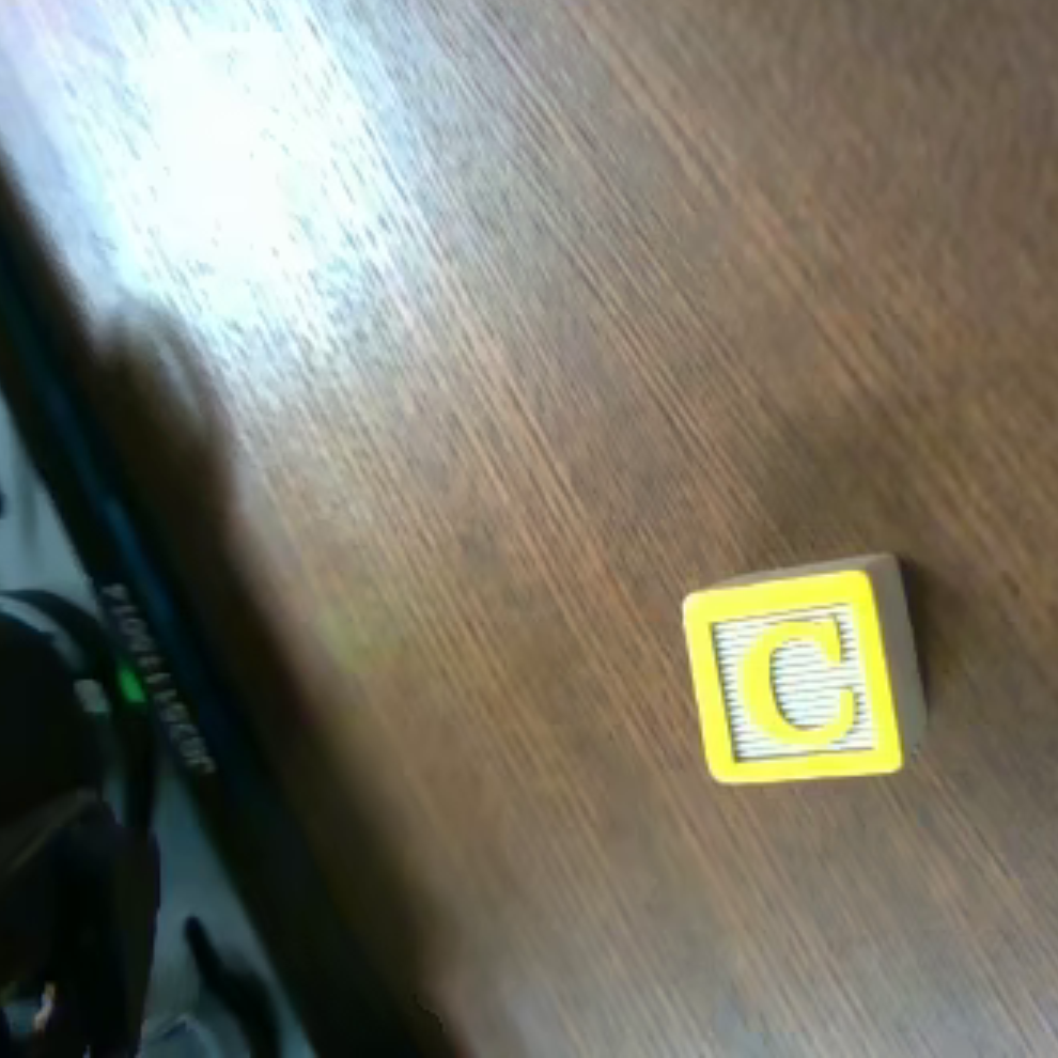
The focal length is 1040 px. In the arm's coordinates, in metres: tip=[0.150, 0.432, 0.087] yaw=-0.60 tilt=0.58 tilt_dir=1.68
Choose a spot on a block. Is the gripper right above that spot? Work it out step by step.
Block: at (796, 629)
Spot straight below the gripper: (779, 708)
Offset right in the picture ≈ 0.002 m
Offset up in the picture ≈ 0.012 m
Picture right, in the arm's axes = (cos(yaw), sin(yaw)) = (cos(-0.60), sin(-0.60)) = (0.825, -0.565)
Picture up, in the arm's axes = (-sin(yaw), cos(yaw)) = (0.565, 0.825)
Move = offset right × picture right + offset up × picture up = 0.002 × (0.825, -0.565) + 0.012 × (0.565, 0.825) = (0.008, 0.009) m
New position = tip + move = (0.150, 0.432) + (0.008, 0.009) = (0.158, 0.441) m
Length of the move = √(0.008² + 0.009²) = 0.012 m
Lined up (within 0.02 m)? 0.012 < 0.02, so yes
